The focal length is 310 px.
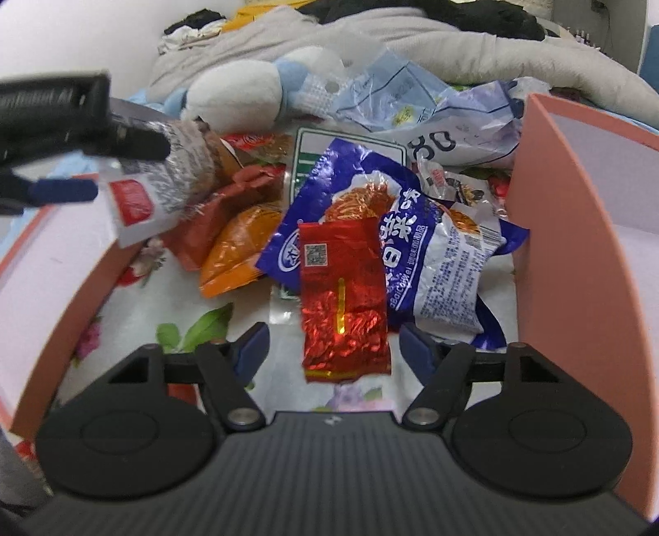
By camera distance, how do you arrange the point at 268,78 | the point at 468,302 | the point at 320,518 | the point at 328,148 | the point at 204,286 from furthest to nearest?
the point at 268,78, the point at 328,148, the point at 204,286, the point at 468,302, the point at 320,518

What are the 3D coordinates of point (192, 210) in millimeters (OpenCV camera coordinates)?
(-106, -34, 207)

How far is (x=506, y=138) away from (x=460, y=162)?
0.055 metres

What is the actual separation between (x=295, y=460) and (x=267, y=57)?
57.7cm

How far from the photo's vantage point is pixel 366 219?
0.638ft

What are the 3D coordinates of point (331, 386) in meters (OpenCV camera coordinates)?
(-0.002, 0.081, 0.177)

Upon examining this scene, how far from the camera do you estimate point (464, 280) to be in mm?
175

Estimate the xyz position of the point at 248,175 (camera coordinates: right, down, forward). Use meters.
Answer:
(-0.076, -0.070, 0.255)

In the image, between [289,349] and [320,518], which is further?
[289,349]

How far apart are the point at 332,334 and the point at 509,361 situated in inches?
4.56

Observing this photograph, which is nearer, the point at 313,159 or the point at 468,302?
the point at 468,302

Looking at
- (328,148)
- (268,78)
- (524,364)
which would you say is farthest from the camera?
(268,78)

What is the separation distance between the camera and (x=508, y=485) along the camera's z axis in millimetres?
33

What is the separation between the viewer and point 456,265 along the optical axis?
177 mm

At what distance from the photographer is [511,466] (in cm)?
3.7

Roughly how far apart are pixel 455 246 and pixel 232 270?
0.149m

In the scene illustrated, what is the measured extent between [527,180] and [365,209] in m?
0.131

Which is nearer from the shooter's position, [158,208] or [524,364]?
[524,364]

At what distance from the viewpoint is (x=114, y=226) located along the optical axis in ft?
0.492

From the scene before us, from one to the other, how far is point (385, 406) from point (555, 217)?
0.491 feet

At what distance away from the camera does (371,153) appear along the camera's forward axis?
0.718ft

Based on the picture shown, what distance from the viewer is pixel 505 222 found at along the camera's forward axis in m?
0.200

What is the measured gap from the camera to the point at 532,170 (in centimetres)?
18.3
